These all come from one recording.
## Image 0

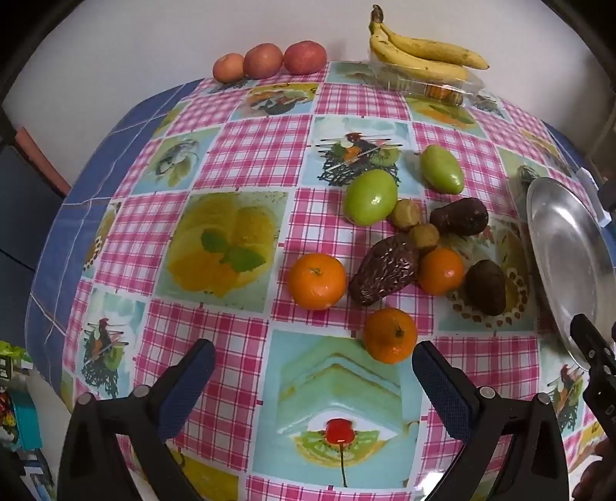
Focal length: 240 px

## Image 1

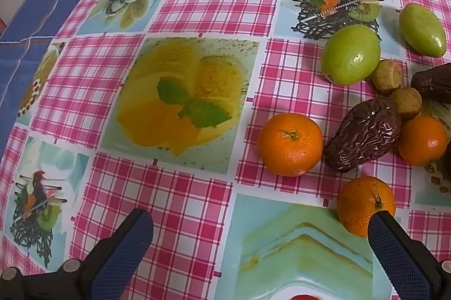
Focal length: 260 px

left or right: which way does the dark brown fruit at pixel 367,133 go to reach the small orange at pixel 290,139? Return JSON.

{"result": "left"}

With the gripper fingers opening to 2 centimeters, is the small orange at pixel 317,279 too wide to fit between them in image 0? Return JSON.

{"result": true}

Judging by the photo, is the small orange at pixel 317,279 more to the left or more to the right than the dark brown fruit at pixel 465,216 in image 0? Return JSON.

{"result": "left"}

